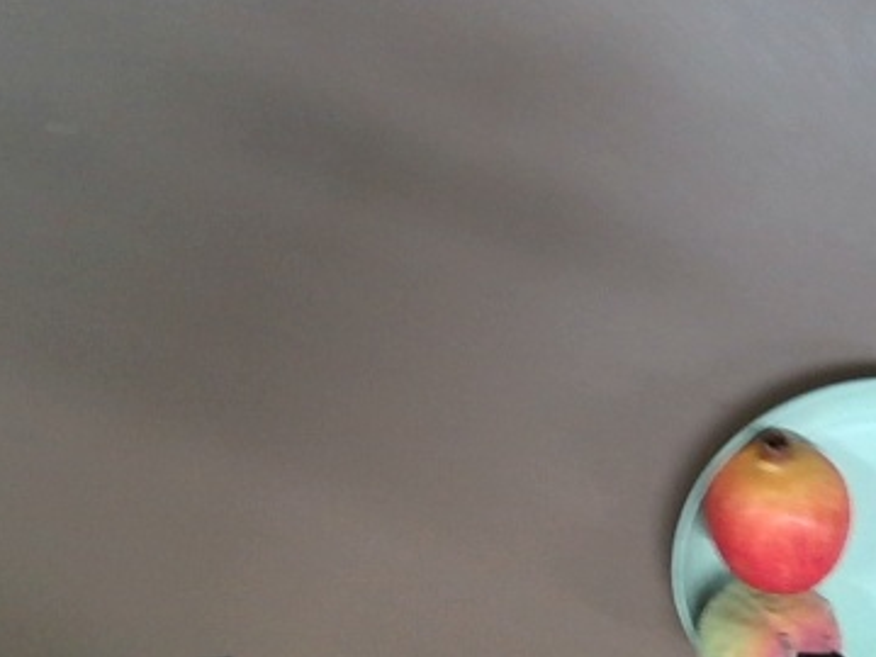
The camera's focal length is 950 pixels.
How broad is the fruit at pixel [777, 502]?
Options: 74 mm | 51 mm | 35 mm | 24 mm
74 mm
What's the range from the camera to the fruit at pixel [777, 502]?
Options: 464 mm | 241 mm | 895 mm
464 mm
